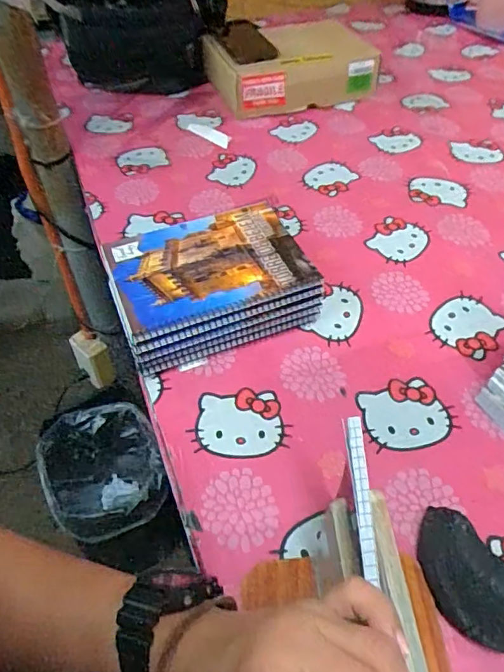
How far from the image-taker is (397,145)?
2.637ft

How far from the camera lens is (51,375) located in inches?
61.26

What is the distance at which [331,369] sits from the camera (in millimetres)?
505

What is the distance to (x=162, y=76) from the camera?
1.01 m

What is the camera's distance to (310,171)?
745mm

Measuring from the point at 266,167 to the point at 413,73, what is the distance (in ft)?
1.59

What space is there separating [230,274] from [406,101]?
58.1cm

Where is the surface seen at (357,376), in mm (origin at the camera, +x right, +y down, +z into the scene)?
(105, 41, 498)

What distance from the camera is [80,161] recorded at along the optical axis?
772mm

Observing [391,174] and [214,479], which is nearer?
[214,479]

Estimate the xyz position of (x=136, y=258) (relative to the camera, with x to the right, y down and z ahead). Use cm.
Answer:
(-12.4, -8.3, 53.8)

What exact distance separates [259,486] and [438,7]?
51.26 inches

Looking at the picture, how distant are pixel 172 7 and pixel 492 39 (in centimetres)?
72.2

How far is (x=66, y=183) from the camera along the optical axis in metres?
0.79

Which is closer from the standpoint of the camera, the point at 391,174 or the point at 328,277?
the point at 328,277

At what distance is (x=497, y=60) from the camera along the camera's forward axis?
1.07 m

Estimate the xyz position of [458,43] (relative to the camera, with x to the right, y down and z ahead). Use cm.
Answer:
(46.6, -65.9, 113.1)

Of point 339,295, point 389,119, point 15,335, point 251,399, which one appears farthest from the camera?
point 15,335

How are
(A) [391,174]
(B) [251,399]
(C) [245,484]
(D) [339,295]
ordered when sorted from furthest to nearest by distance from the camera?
(A) [391,174] > (D) [339,295] > (B) [251,399] > (C) [245,484]

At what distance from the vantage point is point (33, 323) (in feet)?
5.71

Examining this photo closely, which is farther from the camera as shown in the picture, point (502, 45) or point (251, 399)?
point (502, 45)

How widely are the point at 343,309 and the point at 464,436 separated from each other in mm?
186

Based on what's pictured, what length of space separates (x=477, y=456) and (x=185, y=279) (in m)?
0.32
